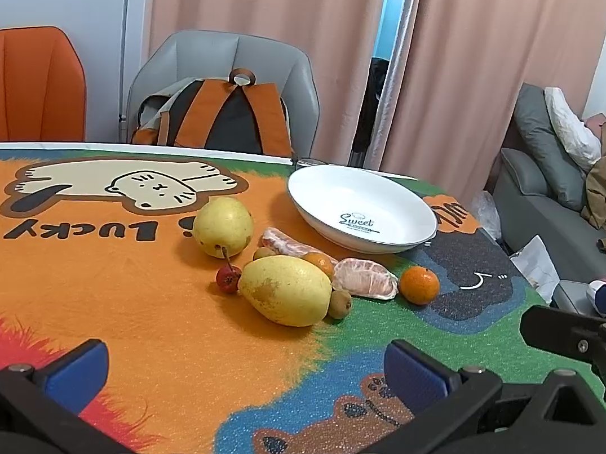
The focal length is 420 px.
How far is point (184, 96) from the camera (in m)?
0.934
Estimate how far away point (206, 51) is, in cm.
99.8
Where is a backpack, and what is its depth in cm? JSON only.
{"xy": [231, 115], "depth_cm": 91.3}
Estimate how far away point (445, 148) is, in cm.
190.5
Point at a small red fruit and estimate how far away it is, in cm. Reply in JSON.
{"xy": [228, 275], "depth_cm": 39.2}
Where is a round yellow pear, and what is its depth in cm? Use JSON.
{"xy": [222, 227], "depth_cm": 41.3}
